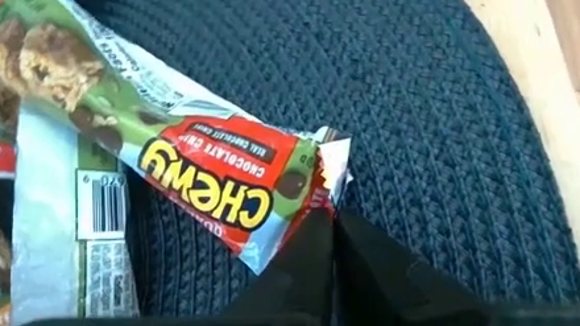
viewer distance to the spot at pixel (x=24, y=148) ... 118 mm.
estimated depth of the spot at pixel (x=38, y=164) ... 117 mm.
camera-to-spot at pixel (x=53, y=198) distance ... 115 mm.
